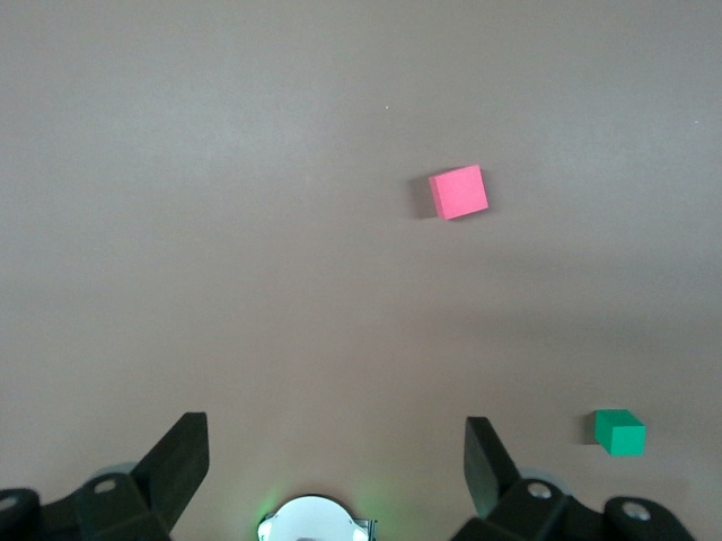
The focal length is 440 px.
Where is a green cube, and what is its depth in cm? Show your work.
Pixel: (621, 433)
Edges: (620, 409), (620, 454)
Size in the image = 454 - 409 = 45 px
Real size: about 6.9 cm
Depth = focal length * real size / size in the image = 440 * 6.9 / 45 = 67.5 cm
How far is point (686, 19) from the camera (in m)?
0.579
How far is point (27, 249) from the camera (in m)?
0.663
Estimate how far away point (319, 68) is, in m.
0.602
